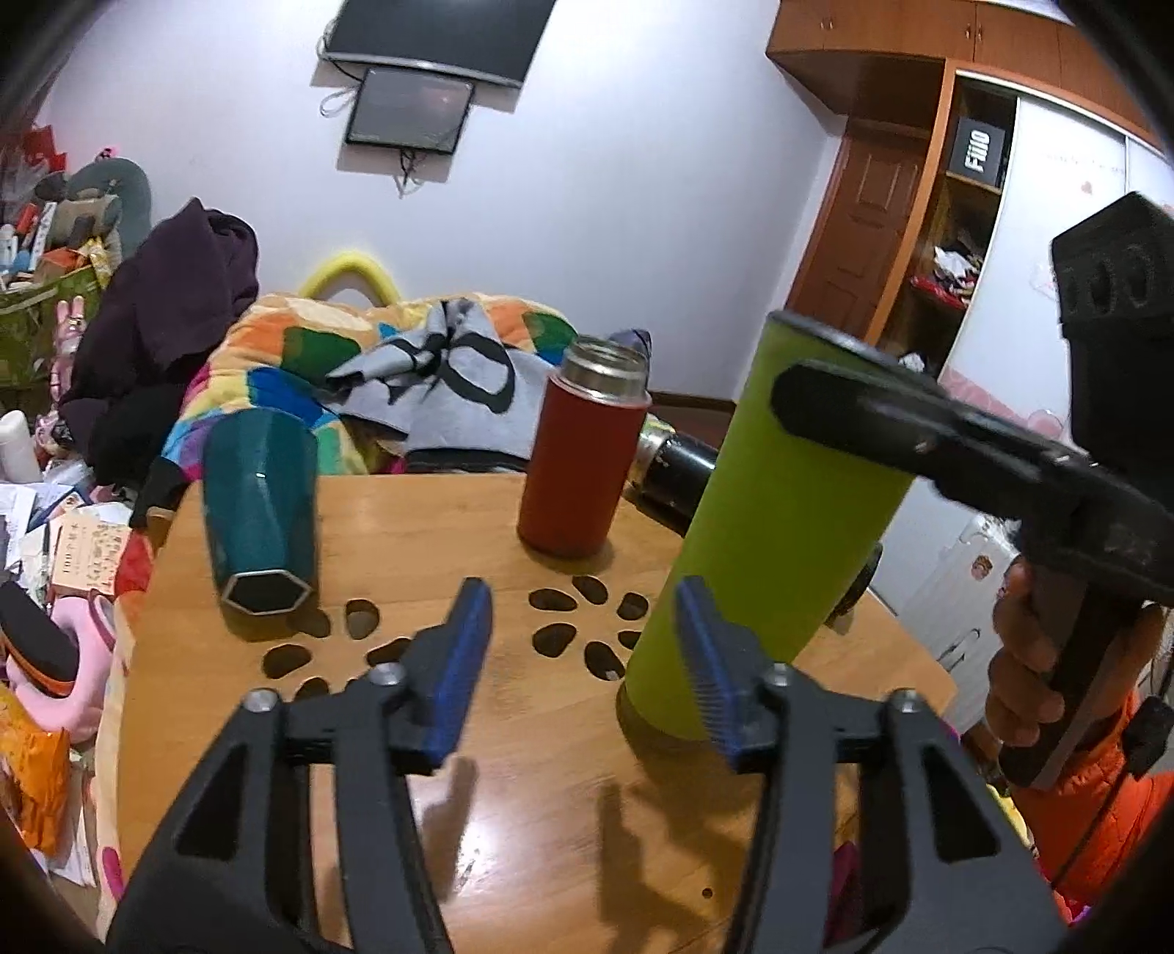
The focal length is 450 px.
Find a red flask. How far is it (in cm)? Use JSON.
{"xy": [584, 470], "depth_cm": 25.5}
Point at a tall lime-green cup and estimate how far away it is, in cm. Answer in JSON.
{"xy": [778, 507], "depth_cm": 11.7}
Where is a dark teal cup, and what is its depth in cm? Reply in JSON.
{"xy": [261, 507], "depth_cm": 16.7}
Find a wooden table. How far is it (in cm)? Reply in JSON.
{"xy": [514, 823], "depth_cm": 13.5}
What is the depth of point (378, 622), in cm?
21.0
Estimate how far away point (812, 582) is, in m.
0.122
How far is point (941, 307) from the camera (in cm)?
117.8
